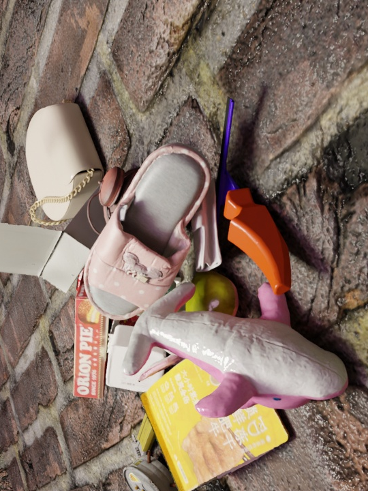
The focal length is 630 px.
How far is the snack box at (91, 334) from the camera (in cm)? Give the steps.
Edge pixels: (82, 271), (78, 397)
Real span ≈ 23.0 cm
Span in the image = √((82 − 78)² + (397 − 271)²) = 126 px
Depth = focal length × real span ÷ span in the image = 630 × 23.0 ÷ 126 = 115.0 cm
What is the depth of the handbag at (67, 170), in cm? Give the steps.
Edge pixels: (59, 103), (68, 220)
Real span ≈ 22.8 cm
Span in the image = √((68 − 59)² + (220 − 103)²) = 117 px
Depth = focal length × real span ÷ span in the image = 630 × 22.8 ÷ 117 = 122.8 cm
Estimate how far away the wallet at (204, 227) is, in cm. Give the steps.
Edge pixels: (209, 186), (216, 267)
Real span ≈ 10.7 cm
Span in the image = √((216 − 209)² + (267 − 186)²) = 81 px
Depth = focal length × real span ÷ span in the image = 630 × 10.7 ÷ 81 = 83.2 cm
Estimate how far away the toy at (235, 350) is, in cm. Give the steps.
Edge pixels: (122, 365), (345, 365)
Real span ≈ 26.4 cm
Span in the image = 345 − 122 = 223 px
Depth = focal length × real span ÷ span in the image = 630 × 26.4 ÷ 223 = 74.6 cm
